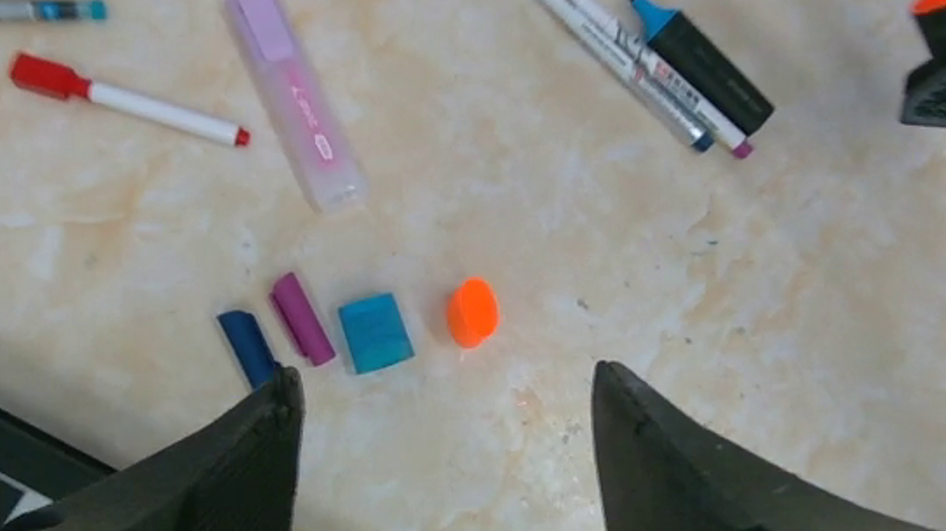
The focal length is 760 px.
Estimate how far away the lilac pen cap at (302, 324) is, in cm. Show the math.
True size ≈ 4.1 cm
Opposite edges: (279, 279), (322, 363)
Size in pixels = √((322 − 279)² + (363 − 279)²) = 94 px
Distance from the camera = focal length × true size / size in pixels = 760 × 4.1 / 94 = 33.1 cm
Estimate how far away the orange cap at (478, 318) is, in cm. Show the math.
True size ≈ 2.4 cm
Opposite edges: (453, 293), (492, 333)
Size in pixels = √((492 − 453)² + (333 − 293)²) = 56 px
Distance from the camera = focal length × true size / size in pixels = 760 × 2.4 / 56 = 32.6 cm
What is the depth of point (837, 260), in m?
0.395
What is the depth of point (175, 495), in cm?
8.3
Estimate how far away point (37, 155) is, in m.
0.331
